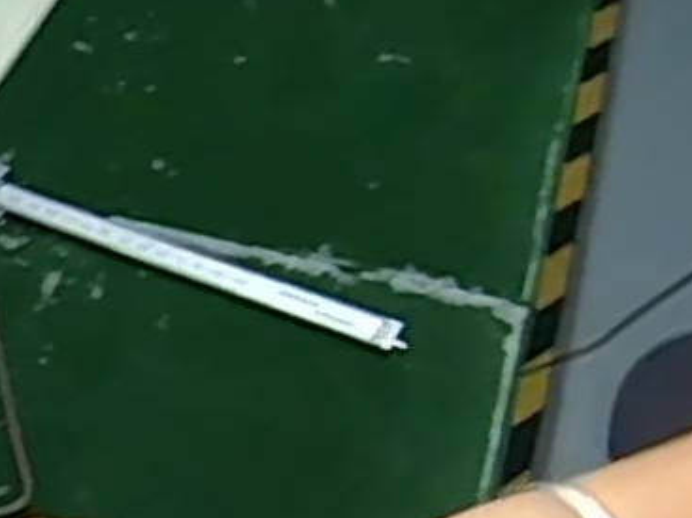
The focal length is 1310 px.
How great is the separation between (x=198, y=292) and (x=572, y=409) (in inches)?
36.76

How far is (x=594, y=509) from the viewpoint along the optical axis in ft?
1.038

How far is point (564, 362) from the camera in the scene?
1.489 metres

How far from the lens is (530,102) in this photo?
0.686 metres

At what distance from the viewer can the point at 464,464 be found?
533 mm

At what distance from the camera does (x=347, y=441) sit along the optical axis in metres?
0.544

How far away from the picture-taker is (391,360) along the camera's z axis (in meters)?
0.570

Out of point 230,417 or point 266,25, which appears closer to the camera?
point 230,417

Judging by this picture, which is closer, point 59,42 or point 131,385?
point 131,385

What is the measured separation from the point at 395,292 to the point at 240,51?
19.8 centimetres

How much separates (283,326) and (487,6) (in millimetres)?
266

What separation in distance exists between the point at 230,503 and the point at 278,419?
0.141 ft

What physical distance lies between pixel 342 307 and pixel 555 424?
0.924 meters

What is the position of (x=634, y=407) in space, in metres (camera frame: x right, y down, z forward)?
(0.302, 0.157, 1.386)

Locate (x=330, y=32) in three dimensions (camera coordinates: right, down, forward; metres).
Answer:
(-0.009, -0.127, 0.739)

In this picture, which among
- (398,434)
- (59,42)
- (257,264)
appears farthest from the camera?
(59,42)

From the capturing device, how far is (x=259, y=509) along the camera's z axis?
0.527 meters

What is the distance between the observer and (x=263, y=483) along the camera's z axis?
536 mm

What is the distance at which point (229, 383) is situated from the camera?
56.6 cm

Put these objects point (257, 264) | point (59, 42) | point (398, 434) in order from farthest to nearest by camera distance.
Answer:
point (59, 42) → point (257, 264) → point (398, 434)

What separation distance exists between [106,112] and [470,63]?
196mm

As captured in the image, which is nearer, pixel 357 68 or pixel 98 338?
pixel 98 338

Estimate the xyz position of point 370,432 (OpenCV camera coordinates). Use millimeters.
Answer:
(10, 73, 545)
